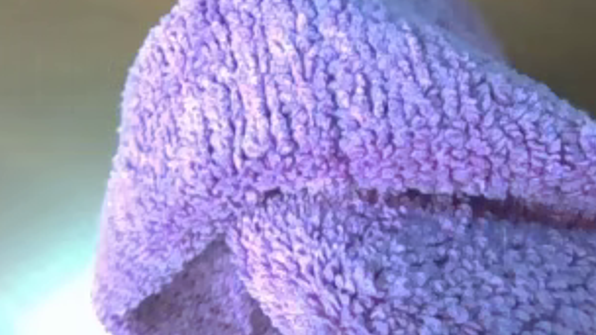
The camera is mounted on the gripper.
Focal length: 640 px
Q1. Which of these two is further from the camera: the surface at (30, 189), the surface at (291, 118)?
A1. I'd go with the surface at (30, 189).

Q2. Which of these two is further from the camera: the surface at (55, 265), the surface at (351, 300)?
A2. I'd go with the surface at (55, 265).

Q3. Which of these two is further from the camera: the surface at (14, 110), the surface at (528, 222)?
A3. I'd go with the surface at (14, 110).

